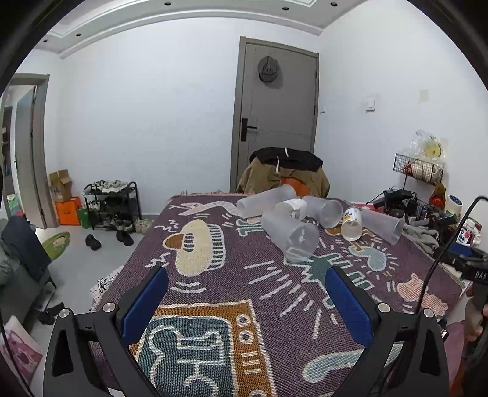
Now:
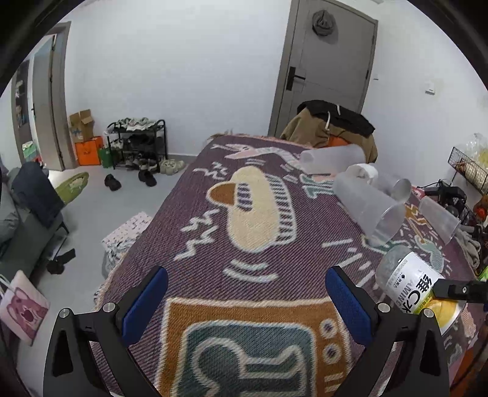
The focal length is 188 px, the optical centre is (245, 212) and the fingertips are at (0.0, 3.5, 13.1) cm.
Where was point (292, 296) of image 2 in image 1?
[215, 300]
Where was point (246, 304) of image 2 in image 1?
[184, 306]
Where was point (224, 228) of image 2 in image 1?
[173, 263]
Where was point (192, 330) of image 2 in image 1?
[149, 321]
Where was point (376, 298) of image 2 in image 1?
[291, 299]
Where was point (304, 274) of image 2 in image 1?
[226, 287]
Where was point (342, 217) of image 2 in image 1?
[267, 246]
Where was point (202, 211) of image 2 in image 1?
[159, 254]
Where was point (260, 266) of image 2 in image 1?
[195, 284]
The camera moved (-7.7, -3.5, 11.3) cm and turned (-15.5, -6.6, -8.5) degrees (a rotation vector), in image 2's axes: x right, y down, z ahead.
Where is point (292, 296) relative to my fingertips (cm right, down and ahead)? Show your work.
In image 1: (215, 300)
Lens distortion: too large to triangulate
Depth ≈ 18.2 cm
Right of the camera ≈ 5.0 cm
Down from the camera ≈ 8.9 cm
Offset = (right, down, depth) − fingertips = (5.0, 8.9, 18.2) − (0.0, 3.5, 13.1) = (5.0, 5.4, 5.1) cm
Would the fingertips close on that exact spot? no
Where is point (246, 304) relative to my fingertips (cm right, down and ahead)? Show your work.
In image 1: (184, 306)
Lens distortion: too large to triangulate
Depth ≈ 17.0 cm
Right of the camera ≈ 0.1 cm
Down from the camera ≈ 9.1 cm
Offset = (right, down, depth) − fingertips = (0.1, 9.1, 17.0) − (0.0, 3.5, 13.1) = (0.1, 5.6, 3.9) cm
Would the fingertips close on that exact spot? no
